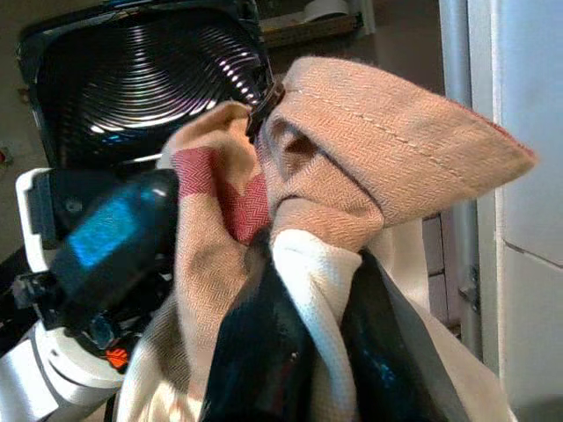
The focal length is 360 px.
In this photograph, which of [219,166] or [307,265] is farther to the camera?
[219,166]

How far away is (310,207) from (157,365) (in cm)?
7.7

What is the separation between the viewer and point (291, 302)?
0.057m

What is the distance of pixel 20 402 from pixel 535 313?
38.9 centimetres

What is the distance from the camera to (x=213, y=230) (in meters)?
0.099

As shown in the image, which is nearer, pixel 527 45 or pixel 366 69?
pixel 366 69

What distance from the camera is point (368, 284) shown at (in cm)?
6.4

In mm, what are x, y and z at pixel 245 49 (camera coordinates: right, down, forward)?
(-65, -282, 647)

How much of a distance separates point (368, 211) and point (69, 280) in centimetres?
9.4

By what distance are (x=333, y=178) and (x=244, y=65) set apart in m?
0.631

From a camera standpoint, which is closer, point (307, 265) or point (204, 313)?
point (307, 265)

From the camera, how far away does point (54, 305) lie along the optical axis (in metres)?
0.130

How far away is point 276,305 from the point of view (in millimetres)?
58

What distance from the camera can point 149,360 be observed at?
108 mm

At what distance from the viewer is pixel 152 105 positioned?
635 mm

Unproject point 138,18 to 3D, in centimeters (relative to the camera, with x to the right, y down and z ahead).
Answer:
(-25.1, -32.8, 62.3)

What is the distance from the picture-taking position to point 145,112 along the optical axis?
63.5 cm

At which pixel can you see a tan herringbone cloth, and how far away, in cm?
[387,149], 6.7 cm
